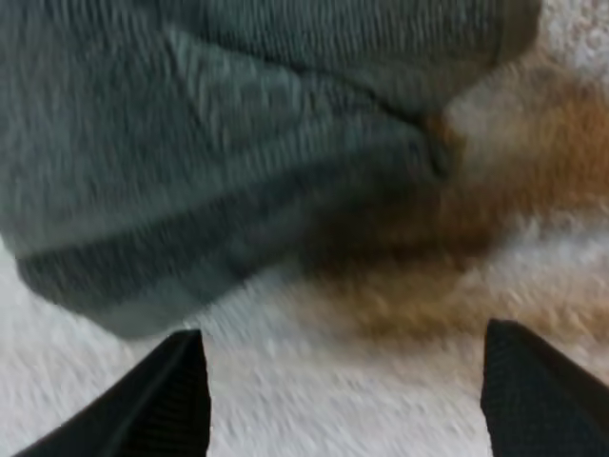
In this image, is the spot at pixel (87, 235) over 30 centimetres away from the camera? Nope
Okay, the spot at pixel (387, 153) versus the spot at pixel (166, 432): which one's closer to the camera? spot at pixel (166, 432)
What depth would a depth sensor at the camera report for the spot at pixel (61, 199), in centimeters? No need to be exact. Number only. 16
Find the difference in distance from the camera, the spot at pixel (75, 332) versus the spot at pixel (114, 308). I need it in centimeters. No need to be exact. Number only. 7
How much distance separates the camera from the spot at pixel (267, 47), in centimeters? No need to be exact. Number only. 15
